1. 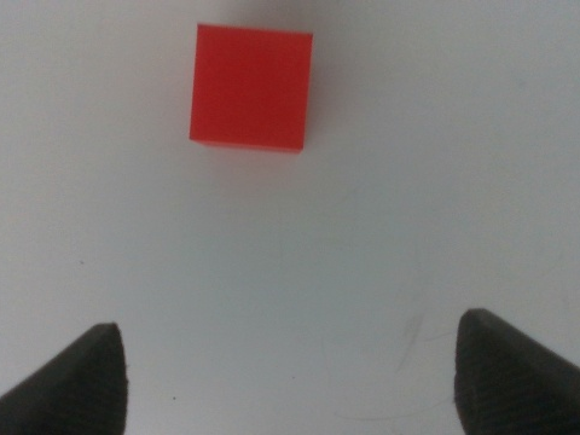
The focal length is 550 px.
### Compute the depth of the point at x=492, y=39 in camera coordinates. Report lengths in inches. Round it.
11

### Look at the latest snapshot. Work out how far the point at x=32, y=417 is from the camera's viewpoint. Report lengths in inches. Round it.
3

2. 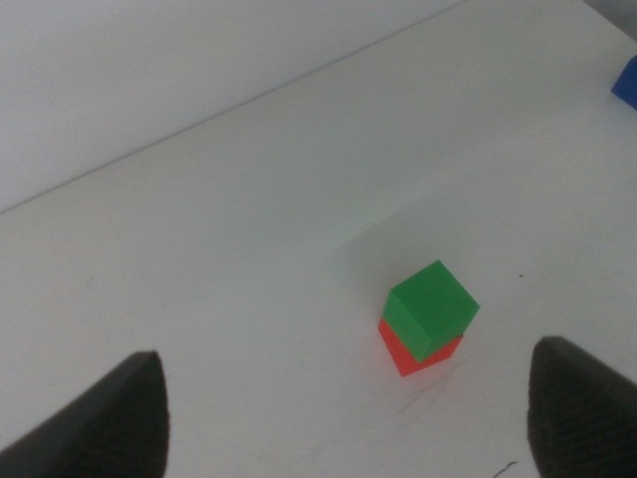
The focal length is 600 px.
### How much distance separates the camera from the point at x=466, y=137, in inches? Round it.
27

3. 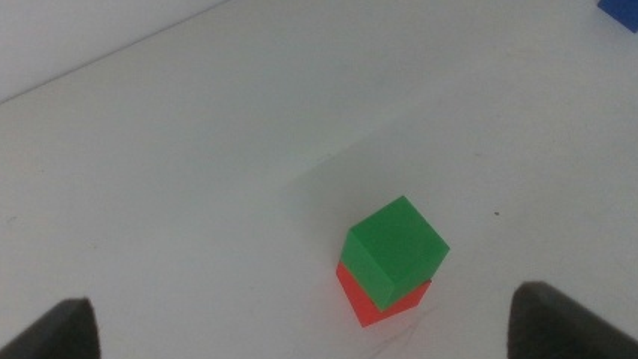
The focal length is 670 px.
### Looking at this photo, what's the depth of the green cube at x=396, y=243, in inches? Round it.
18

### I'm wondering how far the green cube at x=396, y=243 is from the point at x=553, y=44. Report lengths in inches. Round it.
14

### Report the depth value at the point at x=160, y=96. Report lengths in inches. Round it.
26

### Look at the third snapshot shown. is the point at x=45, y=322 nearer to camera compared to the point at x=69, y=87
yes

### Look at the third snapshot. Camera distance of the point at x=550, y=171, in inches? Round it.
25

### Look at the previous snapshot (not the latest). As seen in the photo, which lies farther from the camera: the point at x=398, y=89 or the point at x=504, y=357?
point at x=398, y=89

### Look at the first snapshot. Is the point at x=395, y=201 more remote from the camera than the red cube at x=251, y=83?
yes

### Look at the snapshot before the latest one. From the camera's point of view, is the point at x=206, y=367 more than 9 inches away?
yes

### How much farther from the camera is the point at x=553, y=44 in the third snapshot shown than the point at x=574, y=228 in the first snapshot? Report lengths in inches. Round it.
17

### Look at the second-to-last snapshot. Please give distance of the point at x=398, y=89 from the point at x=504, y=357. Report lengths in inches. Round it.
14

